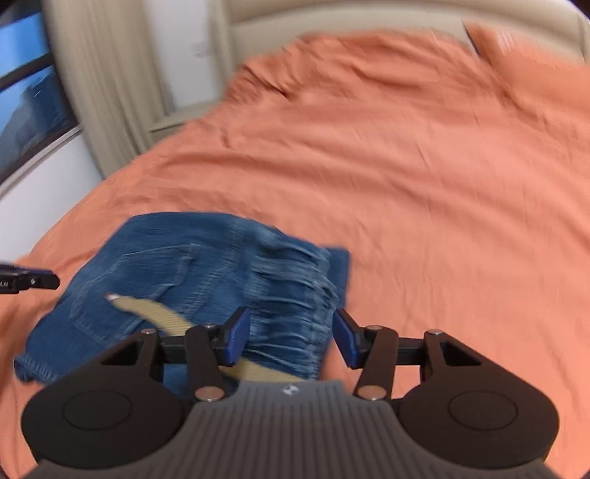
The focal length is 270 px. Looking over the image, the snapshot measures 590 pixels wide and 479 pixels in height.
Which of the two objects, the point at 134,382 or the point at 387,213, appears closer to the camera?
the point at 134,382

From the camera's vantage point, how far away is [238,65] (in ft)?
3.484

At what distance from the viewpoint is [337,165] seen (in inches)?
14.32

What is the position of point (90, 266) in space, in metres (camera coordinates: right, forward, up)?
(-0.262, 0.277, -0.024)

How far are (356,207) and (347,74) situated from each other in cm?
59.9

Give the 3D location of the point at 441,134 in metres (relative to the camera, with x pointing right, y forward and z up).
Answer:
(0.276, 0.435, 0.216)

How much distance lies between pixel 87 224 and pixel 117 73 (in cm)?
104.3

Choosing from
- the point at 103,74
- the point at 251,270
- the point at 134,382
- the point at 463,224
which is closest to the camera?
the point at 134,382

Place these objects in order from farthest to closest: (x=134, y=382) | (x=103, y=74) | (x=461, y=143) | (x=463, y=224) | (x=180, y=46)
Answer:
(x=180, y=46) > (x=103, y=74) > (x=461, y=143) > (x=463, y=224) > (x=134, y=382)

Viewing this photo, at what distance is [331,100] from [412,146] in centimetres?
31.6

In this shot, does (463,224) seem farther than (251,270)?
Yes

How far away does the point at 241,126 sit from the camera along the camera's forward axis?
59.7cm

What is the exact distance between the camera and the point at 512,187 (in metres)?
0.292

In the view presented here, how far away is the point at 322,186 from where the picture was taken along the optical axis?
0.345 m

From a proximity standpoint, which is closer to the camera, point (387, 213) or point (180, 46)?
point (387, 213)

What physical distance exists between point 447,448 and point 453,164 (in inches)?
16.25

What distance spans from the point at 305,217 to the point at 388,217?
0.094 metres

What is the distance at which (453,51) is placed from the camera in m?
0.587

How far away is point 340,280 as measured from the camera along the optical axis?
0.234 m

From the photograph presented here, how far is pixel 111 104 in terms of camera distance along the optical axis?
3.024 ft

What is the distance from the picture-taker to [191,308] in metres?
0.205

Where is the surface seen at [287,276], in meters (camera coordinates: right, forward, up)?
(-0.006, 0.217, -0.022)

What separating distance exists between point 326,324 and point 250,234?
0.108 metres
